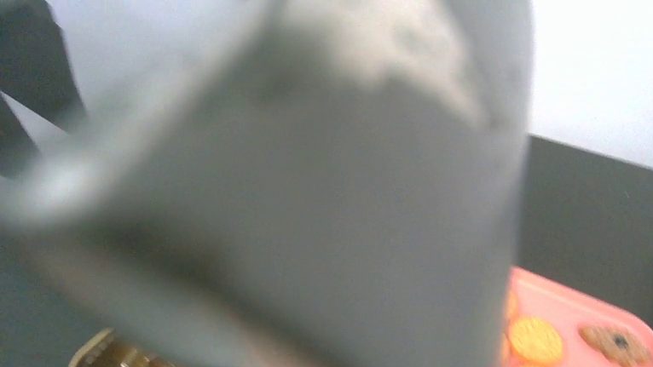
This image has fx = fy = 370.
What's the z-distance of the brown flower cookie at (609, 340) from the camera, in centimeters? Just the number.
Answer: 32.8
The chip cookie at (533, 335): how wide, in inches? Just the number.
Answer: 1.9
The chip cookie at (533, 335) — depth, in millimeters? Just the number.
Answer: 330
